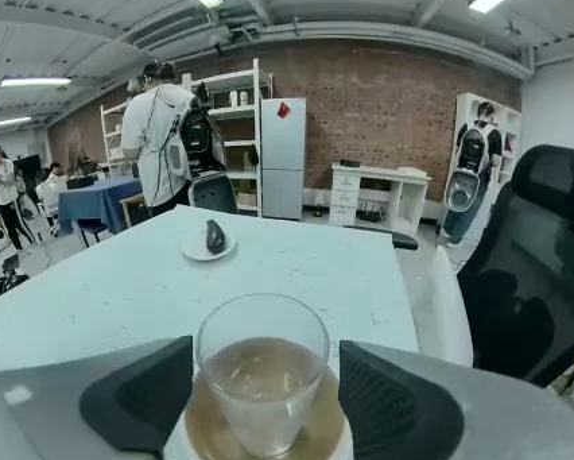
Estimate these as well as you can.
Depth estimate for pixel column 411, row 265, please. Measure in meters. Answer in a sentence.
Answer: Pixel column 411, row 265 sits 1.806 m from the camera.
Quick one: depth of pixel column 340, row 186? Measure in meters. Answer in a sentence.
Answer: The depth of pixel column 340, row 186 is 2.442 m.
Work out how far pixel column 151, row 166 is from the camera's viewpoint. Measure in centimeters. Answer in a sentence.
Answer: Pixel column 151, row 166 sits 92.8 cm from the camera.
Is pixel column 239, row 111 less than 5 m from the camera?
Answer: Yes.
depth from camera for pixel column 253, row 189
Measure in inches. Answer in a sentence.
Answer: In this image, the depth of pixel column 253, row 189 is roughly 113.8 in.
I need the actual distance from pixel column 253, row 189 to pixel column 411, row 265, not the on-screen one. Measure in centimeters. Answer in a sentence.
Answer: Pixel column 411, row 265 lies at a distance from pixel column 253, row 189 of about 218.9 cm.
